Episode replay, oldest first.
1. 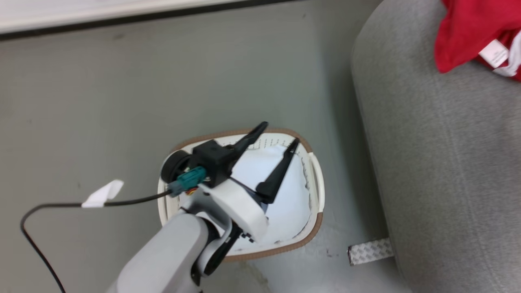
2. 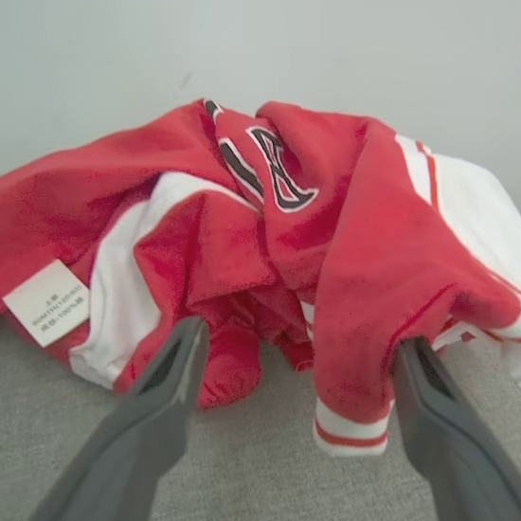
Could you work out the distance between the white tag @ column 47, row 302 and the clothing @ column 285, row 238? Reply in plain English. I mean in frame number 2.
~9.4 cm
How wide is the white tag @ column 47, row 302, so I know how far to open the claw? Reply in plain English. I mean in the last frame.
Probably around 2.6 cm.
